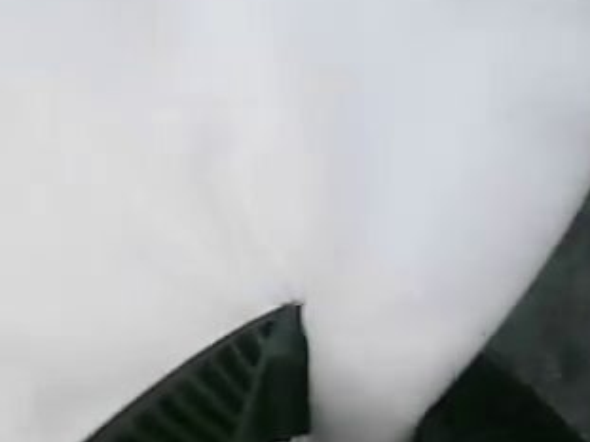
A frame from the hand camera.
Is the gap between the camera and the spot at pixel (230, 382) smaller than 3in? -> No.
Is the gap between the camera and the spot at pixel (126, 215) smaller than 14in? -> Yes.
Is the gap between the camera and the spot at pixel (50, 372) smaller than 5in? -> No.
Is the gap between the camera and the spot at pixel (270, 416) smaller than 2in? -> No.
